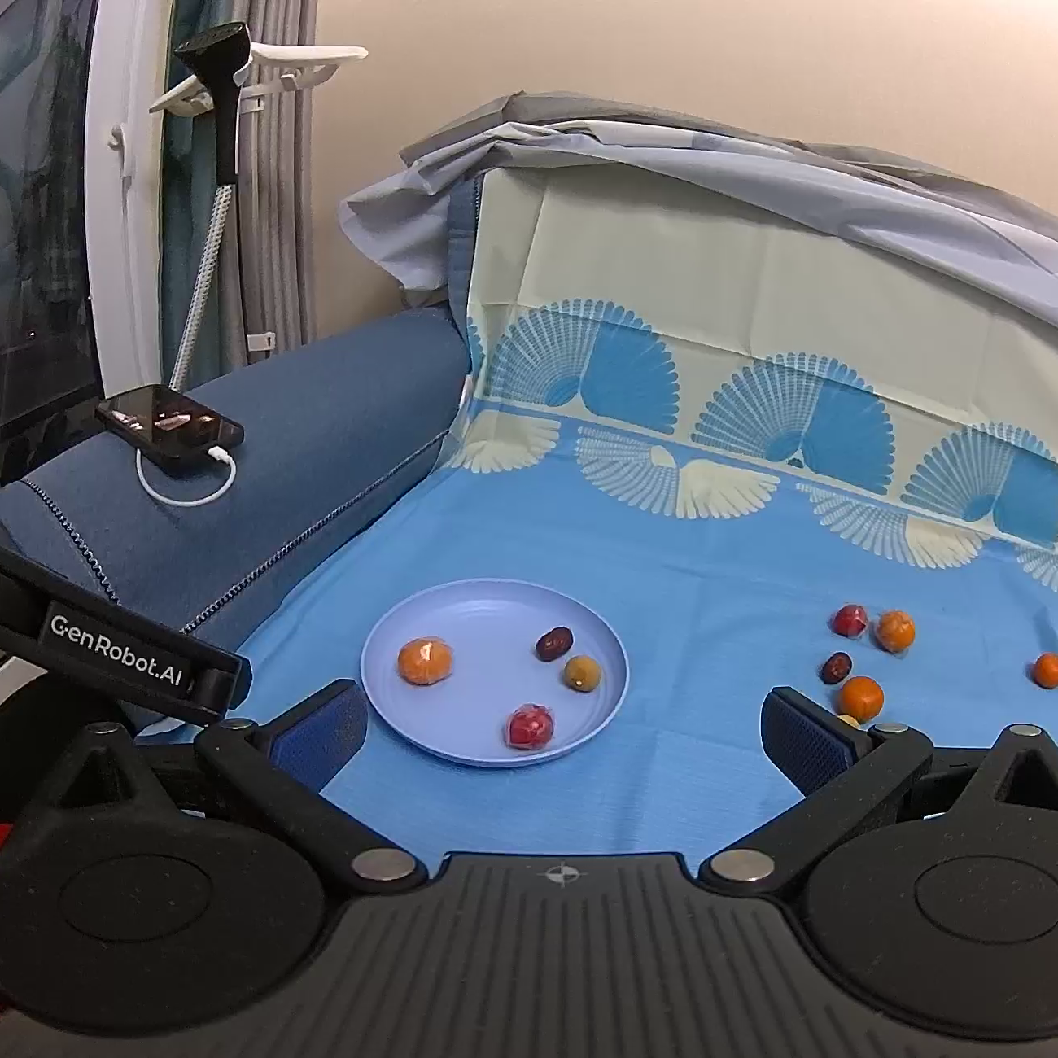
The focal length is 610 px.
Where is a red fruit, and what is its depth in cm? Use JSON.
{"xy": [531, 725], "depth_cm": 38.3}
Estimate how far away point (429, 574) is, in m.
0.56
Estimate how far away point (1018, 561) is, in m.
0.64
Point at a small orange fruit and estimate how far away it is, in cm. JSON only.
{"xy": [422, 659], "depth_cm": 42.6}
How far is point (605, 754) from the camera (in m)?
0.40
